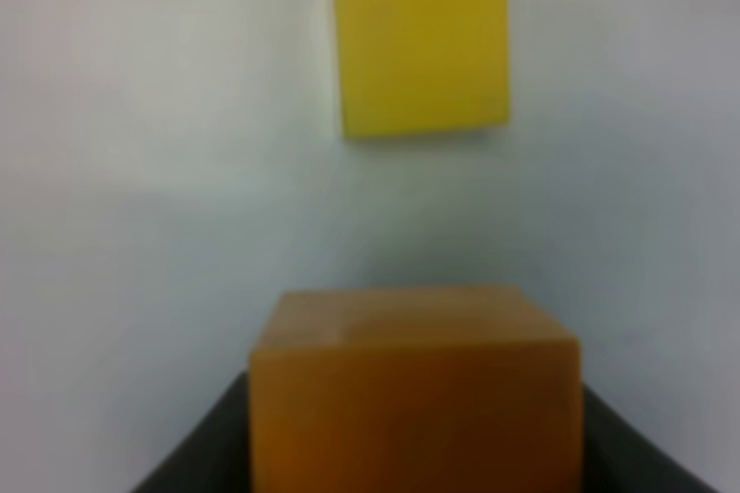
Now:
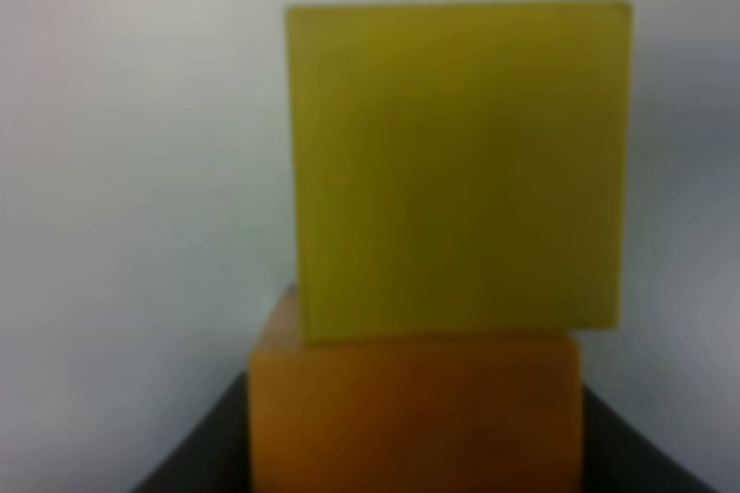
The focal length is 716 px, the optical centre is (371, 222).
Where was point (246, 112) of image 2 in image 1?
[283, 47]
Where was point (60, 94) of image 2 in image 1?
[174, 39]
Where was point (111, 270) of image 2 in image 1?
[205, 146]
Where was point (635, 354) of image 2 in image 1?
[529, 192]
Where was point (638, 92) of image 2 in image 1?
[515, 28]
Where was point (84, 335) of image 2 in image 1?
[189, 187]
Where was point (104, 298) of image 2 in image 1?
[201, 164]
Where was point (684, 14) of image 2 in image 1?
out of view
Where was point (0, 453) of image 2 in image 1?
[137, 265]
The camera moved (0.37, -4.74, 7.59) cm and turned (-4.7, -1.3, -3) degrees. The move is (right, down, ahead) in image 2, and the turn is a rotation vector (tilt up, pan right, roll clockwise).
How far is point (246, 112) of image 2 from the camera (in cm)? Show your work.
Same point in image 1: (283, 47)
Lens distortion: small
With the camera's turn undone = (283, 47) rotated by (4.7, 1.3, 3) degrees = (309, -20)
Parallax in y = -20 − 112 = -132 px
Pixels from centre = -20 − 222 = -242 px
Depth = (focal length × move down − pixels from centre × move ahead) / parallax = (716 × (-4.74) − (-242) × 7.59) / (-132) = (-3393.84 − (-1836.78)) / (-132) = -1557.06 / (-132) = 11.8 cm
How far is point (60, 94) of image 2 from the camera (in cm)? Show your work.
Same point in image 1: (174, 39)
Lens distortion: small
With the camera's turn undone = (174, 39) rotated by (4.7, 1.3, 3) degrees = (198, -34)
Parallax in x = 198 − 60 = 138 px
Pixels from centre = 198 − 371 = -173 px
Depth = (focal length × move right − pixels from centre × move ahead) / parallax = (716 × 0.37 − (-173) × 7.59) / 138 = (264.92 − (-1313.07)) / 138 = 1577.99 / 138 = 11.4 cm
